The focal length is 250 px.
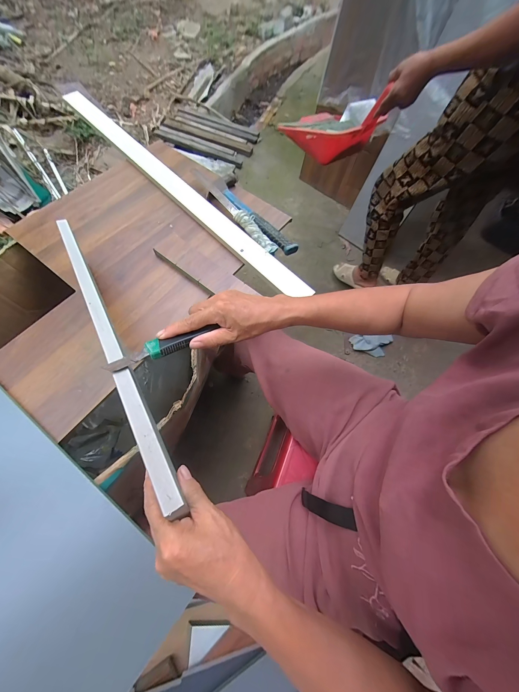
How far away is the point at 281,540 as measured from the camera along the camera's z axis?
380 millimetres

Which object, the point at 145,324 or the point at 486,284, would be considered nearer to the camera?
the point at 486,284

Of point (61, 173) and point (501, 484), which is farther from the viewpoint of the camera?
point (61, 173)

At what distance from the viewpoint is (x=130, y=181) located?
2.155ft

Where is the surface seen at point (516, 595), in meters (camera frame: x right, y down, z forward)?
(0.138, 0.134, 0.134)

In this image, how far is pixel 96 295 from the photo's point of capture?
33.8cm

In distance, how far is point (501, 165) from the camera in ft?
2.414

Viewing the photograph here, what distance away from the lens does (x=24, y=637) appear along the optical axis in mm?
356

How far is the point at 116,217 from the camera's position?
602 mm

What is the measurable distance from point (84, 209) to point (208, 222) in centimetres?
31.8

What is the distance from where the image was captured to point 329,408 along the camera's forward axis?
445 millimetres

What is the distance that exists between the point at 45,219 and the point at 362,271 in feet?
3.753

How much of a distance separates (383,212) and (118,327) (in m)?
0.979

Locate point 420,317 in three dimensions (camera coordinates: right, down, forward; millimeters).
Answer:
(213, -38, 331)

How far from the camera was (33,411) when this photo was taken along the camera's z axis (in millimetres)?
414

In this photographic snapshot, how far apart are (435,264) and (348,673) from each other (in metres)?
1.294

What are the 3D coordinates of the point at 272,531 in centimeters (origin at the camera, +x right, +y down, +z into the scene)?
(2.0, 29.1, 39.2)

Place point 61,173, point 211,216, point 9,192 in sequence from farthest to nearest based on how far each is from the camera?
point 61,173 → point 9,192 → point 211,216

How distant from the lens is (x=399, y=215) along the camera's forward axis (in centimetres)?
91.5

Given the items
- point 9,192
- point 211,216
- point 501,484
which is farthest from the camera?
point 9,192

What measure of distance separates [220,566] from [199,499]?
0.055 meters

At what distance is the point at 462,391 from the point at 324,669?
25.4 cm

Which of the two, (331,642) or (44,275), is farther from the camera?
(44,275)
